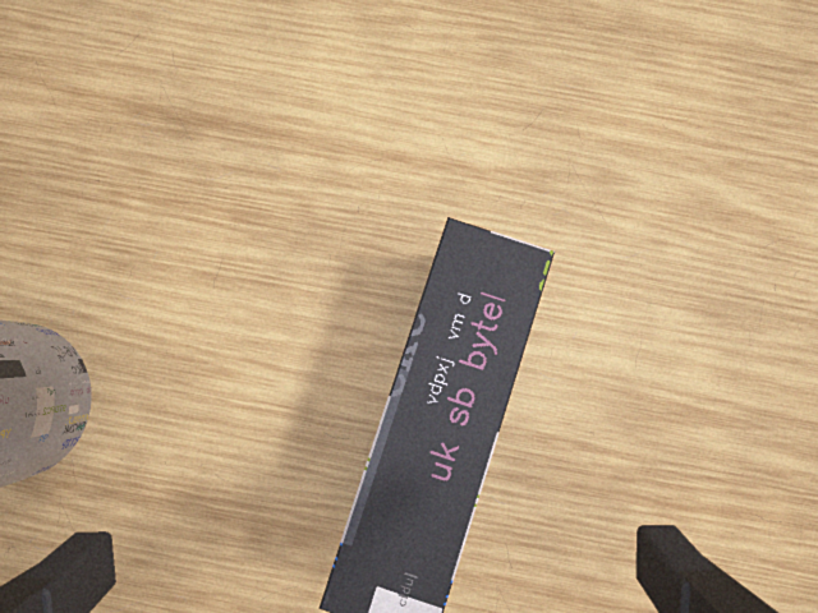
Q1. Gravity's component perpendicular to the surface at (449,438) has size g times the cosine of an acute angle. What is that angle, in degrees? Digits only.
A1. 0

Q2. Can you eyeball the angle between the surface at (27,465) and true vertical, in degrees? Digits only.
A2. 1

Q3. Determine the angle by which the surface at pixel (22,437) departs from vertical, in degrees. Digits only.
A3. 0

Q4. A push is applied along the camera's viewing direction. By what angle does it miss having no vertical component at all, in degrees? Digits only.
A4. 85

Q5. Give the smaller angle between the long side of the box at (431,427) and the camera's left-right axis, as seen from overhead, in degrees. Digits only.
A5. 72

